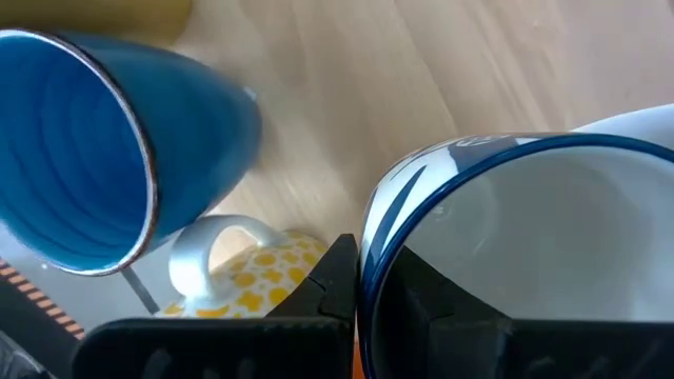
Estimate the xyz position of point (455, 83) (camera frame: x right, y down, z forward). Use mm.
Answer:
(72, -68, 211)

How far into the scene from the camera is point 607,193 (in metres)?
0.10

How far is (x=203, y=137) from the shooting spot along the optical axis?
13.3 cm

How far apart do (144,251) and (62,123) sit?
0.255 feet

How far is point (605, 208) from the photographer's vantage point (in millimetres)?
105

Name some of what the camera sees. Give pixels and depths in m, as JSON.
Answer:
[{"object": "blue mug", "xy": [74, 158], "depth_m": 0.148}, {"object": "yellow-dotted mug", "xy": [254, 267], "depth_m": 0.158}]

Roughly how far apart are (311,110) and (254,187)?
0.207 feet

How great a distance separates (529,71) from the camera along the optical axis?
19.9 centimetres

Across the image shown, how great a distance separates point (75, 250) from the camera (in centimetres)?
12.7

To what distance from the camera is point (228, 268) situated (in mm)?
155

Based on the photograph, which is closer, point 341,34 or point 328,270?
point 328,270

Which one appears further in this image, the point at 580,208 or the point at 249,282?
the point at 249,282

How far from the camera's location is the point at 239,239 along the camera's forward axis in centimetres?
22.9

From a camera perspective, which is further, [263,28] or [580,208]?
[263,28]

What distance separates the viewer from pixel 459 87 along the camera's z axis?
8.30 inches

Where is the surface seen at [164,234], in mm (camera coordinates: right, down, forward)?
(-62, 15, 120)

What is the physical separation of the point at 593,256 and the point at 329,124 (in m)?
0.14

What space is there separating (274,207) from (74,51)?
13.3 centimetres
